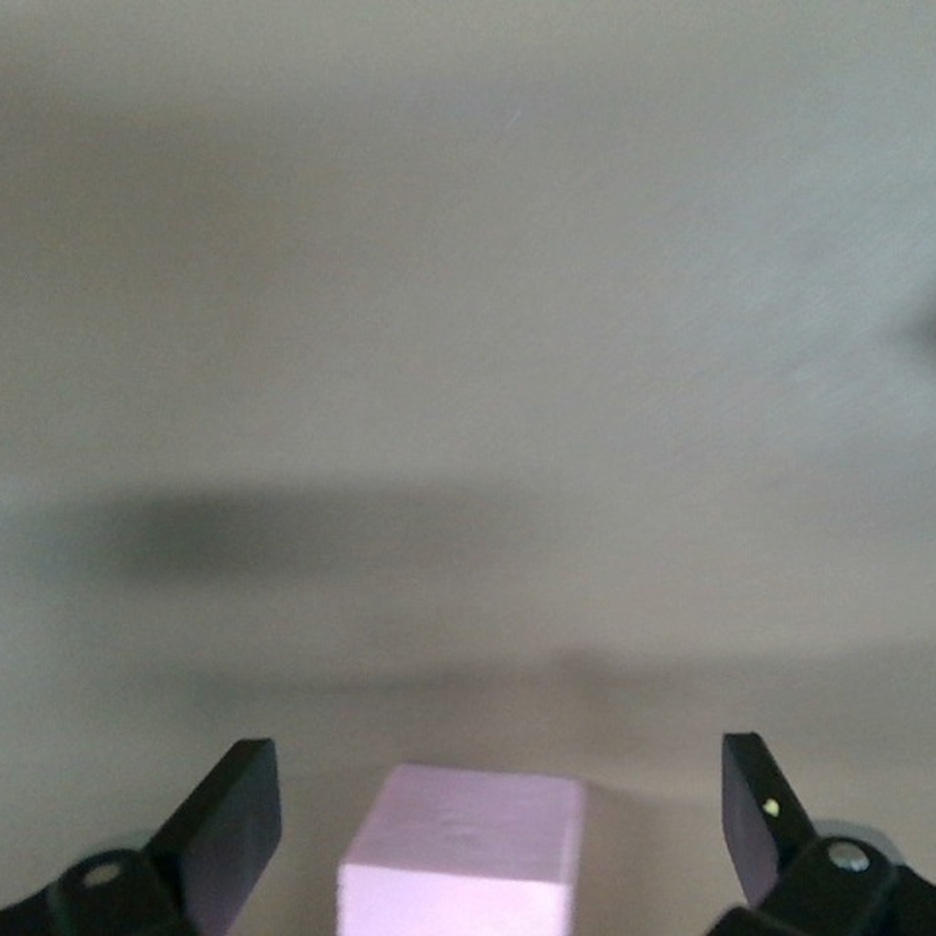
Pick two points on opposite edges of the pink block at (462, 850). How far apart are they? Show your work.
Actual size: about 6.5 cm
Endpoints: (348, 850), (578, 850)
Apparent size = 578 - 348 = 230 px
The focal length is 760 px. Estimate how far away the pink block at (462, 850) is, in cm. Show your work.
Depth = focal length * actual size / apparent size = 760 * 6.5 / 230 = 21.5 cm
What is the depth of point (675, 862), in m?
0.258
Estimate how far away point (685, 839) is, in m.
0.258
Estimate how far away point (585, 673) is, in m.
0.255
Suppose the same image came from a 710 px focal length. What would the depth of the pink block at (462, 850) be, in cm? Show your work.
Depth = focal length * actual size / apparent size = 710 * 6.5 / 230 = 20.1 cm
